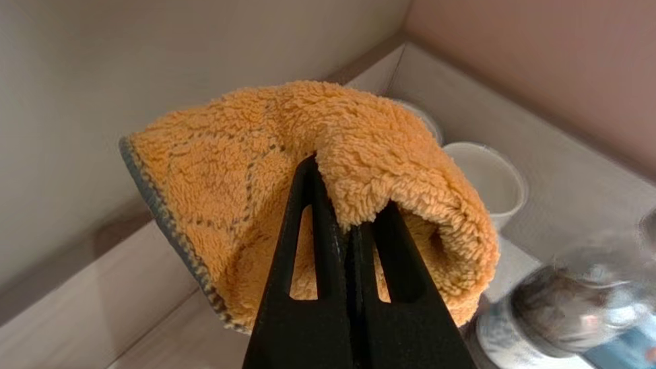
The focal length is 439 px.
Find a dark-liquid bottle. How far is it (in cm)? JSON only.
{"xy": [558, 307], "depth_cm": 30.0}
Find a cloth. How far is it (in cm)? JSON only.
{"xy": [241, 181], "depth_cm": 12.8}
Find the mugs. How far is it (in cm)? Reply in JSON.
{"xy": [487, 181], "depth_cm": 41.8}
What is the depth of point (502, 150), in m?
0.434
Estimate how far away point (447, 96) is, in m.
0.440
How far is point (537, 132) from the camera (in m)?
0.403
